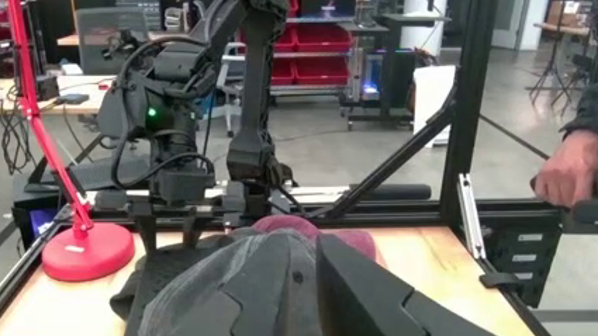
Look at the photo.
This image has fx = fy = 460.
<question>Check: the surface at (62, 324) nearer than 0.3 metres to camera?</question>
<answer>No.</answer>
<question>How much distance separates the camera from the surface at (83, 128)?</question>
<answer>2.49 metres.</answer>
<question>What's the distance from my viewpoint to the surface at (549, 123)?</question>
<answer>4.36 metres.</answer>
<question>Which one is more in the foreground, the surface at (383, 111) or the surface at (524, 24)?</question>
<answer>The surface at (383, 111).</answer>
<question>Is the separation between the surface at (78, 70) and the camera under 5 metres?</question>
<answer>Yes.</answer>
<question>distance camera the surface at (514, 218)</question>
<answer>0.94 metres.</answer>
<question>What's the 3D distance the surface at (62, 324) to the surface at (514, 218)?</question>
<answer>0.84 metres.</answer>
<question>Not the pixel distance, the real one: how far is the surface at (83, 128) from the surface at (524, 24)?</question>
<answer>4.71 metres.</answer>
